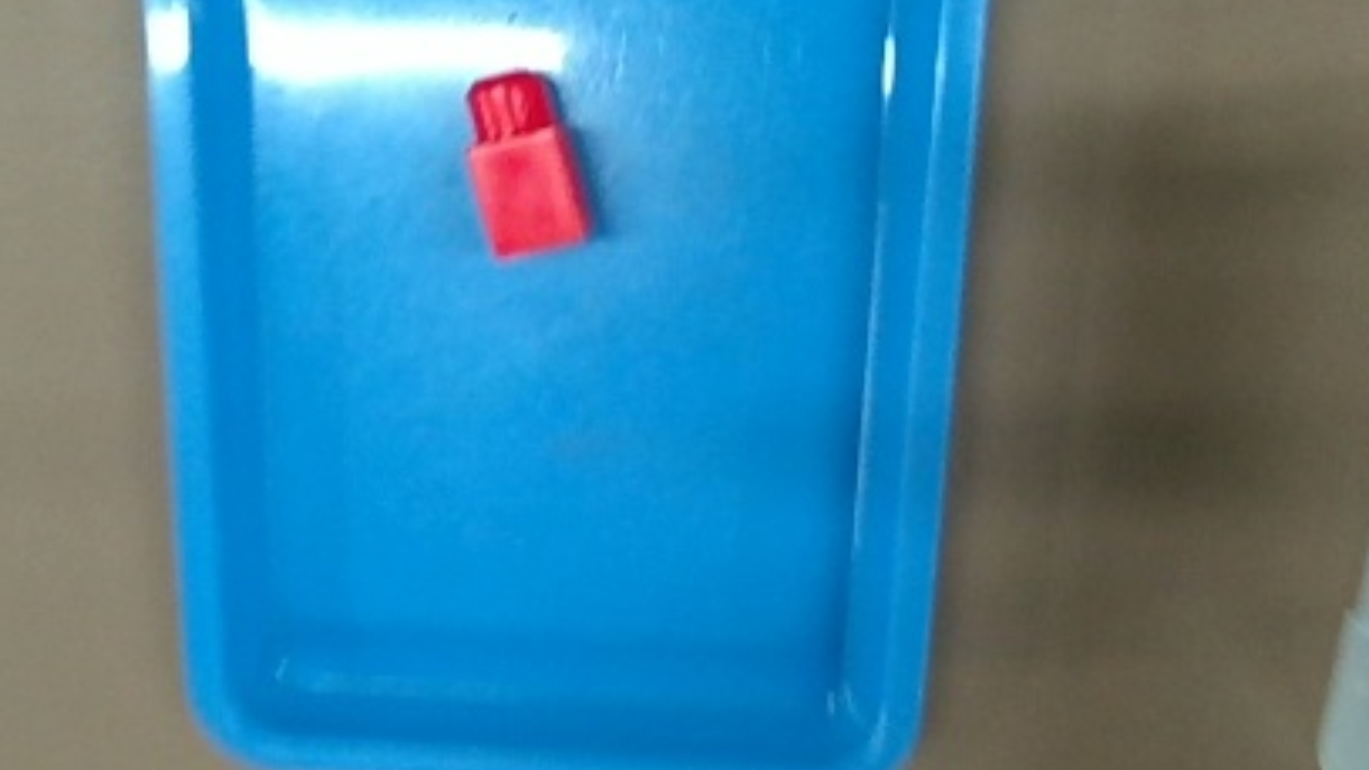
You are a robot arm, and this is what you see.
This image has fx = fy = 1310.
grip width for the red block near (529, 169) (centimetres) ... 3.4
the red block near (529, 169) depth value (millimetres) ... 417
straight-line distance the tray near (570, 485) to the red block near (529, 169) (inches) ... 4.6
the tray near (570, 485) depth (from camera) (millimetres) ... 473
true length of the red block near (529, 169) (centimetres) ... 5.7
